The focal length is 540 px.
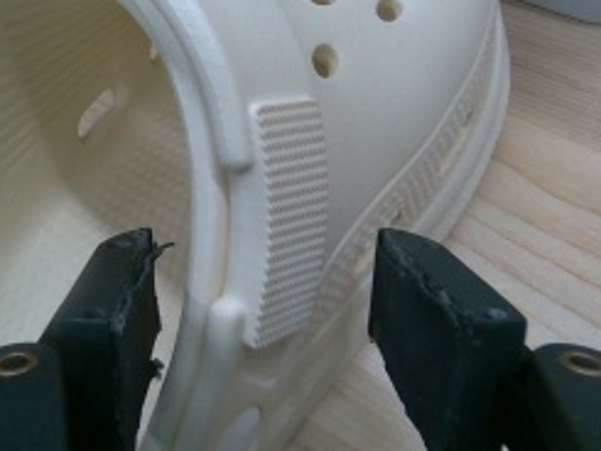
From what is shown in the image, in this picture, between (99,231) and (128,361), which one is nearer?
(128,361)

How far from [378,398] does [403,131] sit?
0.070m

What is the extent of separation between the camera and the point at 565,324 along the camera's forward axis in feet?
0.489

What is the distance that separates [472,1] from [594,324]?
87 mm

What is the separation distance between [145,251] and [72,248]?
3.40 inches

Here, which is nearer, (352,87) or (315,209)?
(315,209)

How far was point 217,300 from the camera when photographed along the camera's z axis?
0.284 feet

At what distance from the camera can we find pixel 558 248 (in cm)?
15.9

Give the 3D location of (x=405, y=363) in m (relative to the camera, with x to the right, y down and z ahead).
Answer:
(0.016, 0.022, 0.087)

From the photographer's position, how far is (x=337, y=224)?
0.334ft

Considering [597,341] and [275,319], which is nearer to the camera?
[275,319]

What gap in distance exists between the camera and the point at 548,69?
0.611 feet

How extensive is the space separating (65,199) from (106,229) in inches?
0.64

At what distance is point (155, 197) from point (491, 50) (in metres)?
0.106

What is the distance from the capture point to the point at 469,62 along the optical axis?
13.3cm

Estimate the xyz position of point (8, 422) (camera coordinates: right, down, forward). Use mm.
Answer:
(-31, 21, 53)

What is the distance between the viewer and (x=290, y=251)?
0.292 ft

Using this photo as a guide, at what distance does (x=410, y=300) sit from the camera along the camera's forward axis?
0.084 metres

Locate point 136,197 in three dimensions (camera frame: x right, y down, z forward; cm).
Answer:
(-5.5, -0.9, 17.3)

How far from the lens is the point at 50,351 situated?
6.4cm

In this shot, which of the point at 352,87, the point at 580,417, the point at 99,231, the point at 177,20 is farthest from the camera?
the point at 99,231

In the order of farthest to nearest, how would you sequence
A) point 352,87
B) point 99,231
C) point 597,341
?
point 99,231, point 597,341, point 352,87

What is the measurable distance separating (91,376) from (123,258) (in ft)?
0.075
